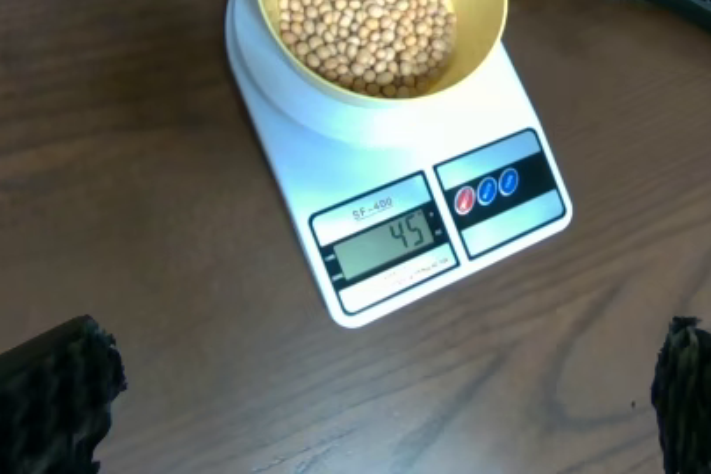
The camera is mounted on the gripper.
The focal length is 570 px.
How much distance separates the camera from the white scale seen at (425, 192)? (in cm) Format: JSON Answer: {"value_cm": 30.7}
is the gripper right of the white scale
Format: JSON Answer: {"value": false}
